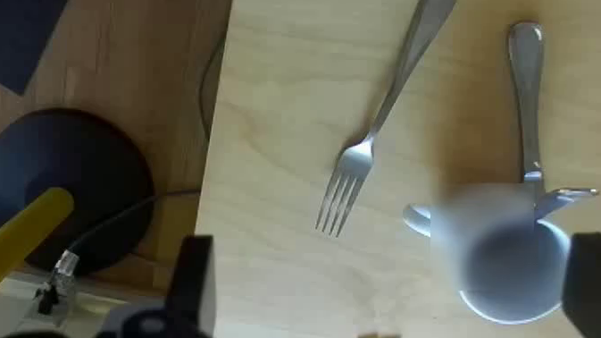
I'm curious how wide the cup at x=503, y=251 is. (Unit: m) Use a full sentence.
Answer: To fit around the cup at x=503, y=251, the fingers should spread 0.071 m.
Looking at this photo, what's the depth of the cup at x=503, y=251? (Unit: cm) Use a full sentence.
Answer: The depth of the cup at x=503, y=251 is 46.6 cm.
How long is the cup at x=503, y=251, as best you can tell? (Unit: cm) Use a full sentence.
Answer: Based on the photo, the length of the cup at x=503, y=251 is estimated at 10.9 cm.
